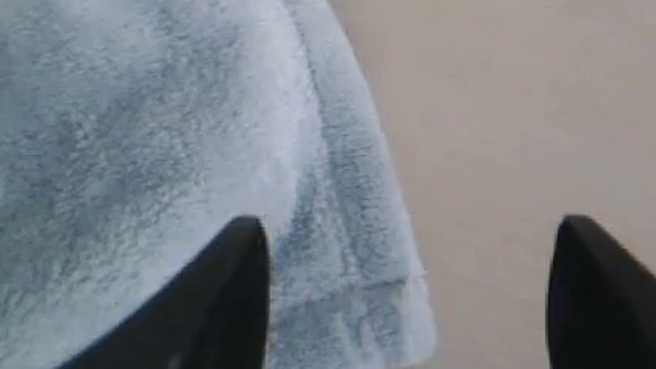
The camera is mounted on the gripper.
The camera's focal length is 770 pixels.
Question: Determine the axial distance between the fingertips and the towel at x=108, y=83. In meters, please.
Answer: 0.120 m

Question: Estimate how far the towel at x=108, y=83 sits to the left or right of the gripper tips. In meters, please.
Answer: left: 0.092 m

